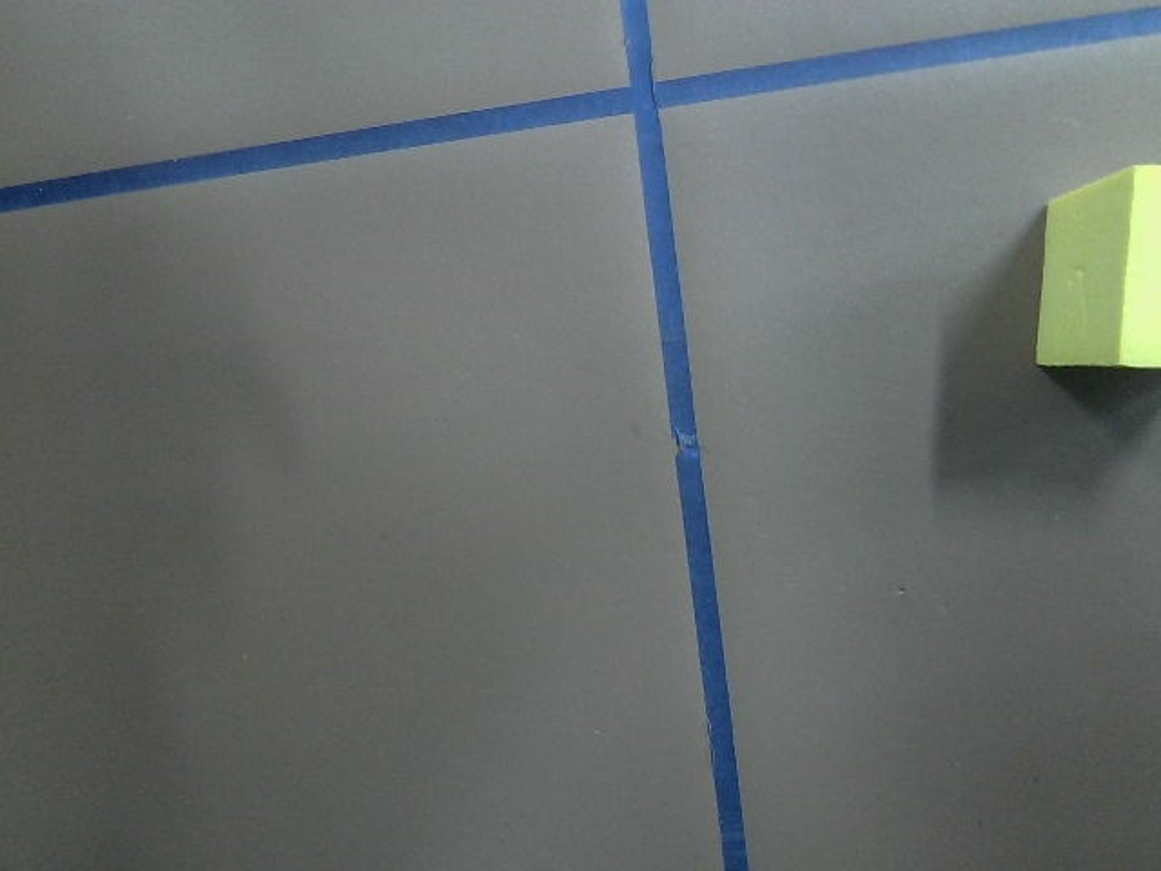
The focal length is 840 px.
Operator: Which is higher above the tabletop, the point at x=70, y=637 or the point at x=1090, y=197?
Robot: the point at x=1090, y=197
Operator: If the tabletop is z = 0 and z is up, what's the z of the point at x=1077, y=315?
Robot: 2.8 cm
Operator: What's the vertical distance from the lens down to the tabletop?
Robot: 33.4 cm
